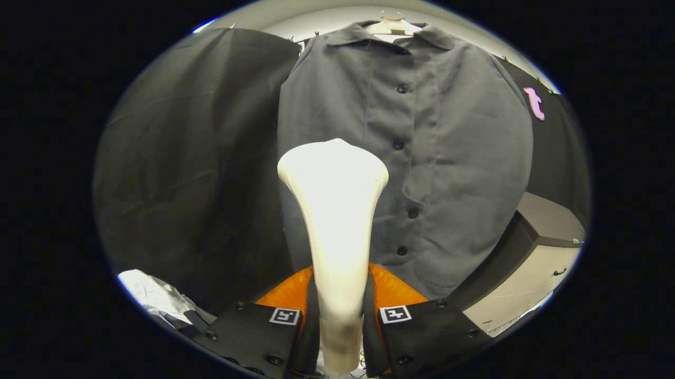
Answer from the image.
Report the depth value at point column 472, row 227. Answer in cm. 18.2 centimeters
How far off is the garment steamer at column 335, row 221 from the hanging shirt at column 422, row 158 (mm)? 140 millimeters
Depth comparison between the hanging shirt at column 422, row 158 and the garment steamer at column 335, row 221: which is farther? The hanging shirt
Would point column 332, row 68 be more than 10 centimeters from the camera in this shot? Yes
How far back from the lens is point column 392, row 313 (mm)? 64 millimeters
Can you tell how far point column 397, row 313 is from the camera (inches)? 2.5 inches
